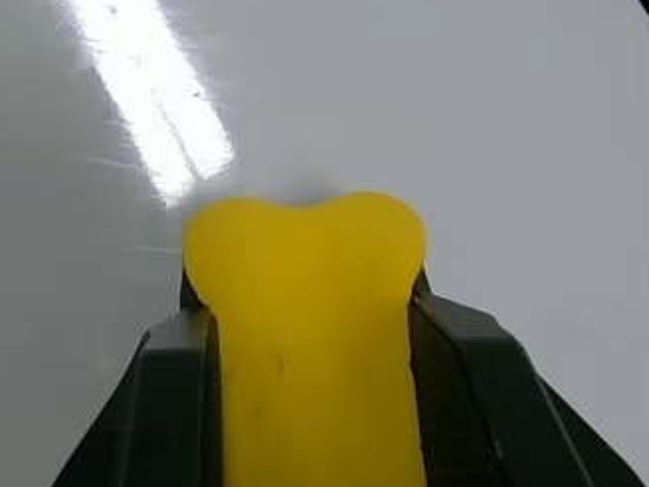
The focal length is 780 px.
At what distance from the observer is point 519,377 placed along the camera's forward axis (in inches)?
3.02

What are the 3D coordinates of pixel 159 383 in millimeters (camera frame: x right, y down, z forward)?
(-16, 13, 74)

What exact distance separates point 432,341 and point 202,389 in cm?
2.7

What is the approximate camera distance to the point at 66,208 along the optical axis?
0.121 m

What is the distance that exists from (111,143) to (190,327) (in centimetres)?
5.0

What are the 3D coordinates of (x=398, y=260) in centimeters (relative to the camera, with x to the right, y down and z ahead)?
(0.9, 0.2, 10.0)

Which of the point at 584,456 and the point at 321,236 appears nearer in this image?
the point at 584,456

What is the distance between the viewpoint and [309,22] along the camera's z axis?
136 millimetres

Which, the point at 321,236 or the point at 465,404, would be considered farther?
the point at 321,236

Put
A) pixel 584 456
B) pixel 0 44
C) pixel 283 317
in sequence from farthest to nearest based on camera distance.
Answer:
pixel 0 44 > pixel 283 317 > pixel 584 456

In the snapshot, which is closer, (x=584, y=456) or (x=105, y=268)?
(x=584, y=456)

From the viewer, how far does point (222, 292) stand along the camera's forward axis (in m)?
0.094

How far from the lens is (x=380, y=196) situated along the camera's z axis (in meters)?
0.105

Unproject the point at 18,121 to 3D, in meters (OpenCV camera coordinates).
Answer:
(-0.049, -0.020, 0.122)

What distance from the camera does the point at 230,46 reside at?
0.132m

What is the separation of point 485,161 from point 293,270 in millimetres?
54

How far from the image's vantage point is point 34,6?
12.6cm

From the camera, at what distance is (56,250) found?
119 millimetres

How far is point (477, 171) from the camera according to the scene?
13.7cm

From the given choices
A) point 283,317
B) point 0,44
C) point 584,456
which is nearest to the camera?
point 584,456
